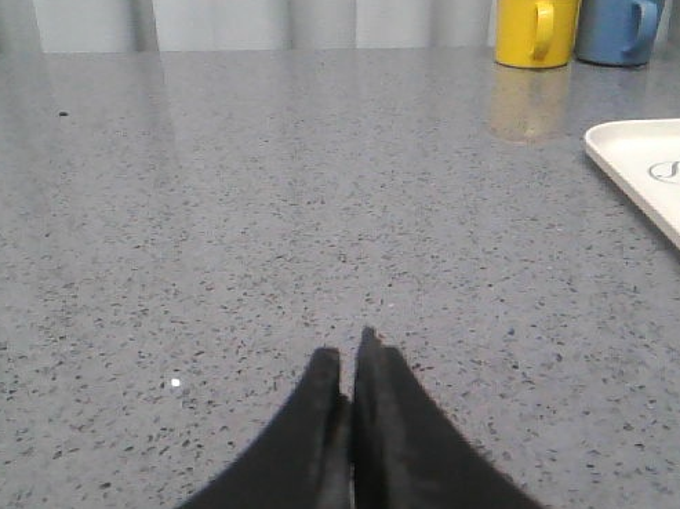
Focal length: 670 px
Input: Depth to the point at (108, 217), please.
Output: The camera is 13.6 inches from the point at (108, 217).
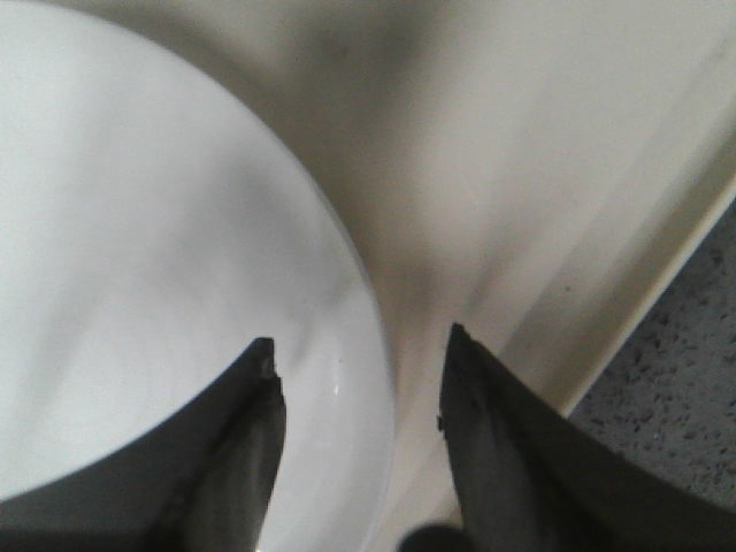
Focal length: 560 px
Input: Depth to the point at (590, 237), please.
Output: The camera is 5.5 inches from the point at (590, 237).
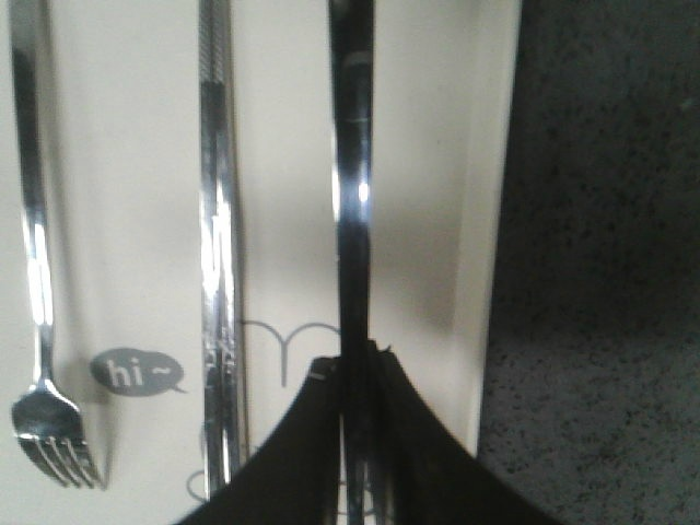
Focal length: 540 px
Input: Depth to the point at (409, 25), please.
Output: The camera is 6.0 inches from the point at (409, 25).
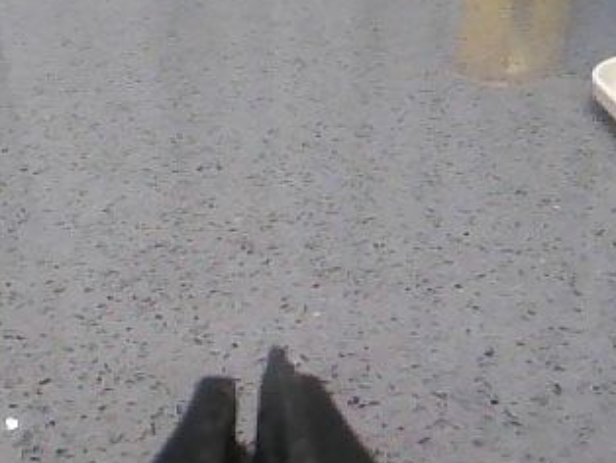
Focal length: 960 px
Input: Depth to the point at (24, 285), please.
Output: The camera is 11.0 inches from the point at (24, 285).
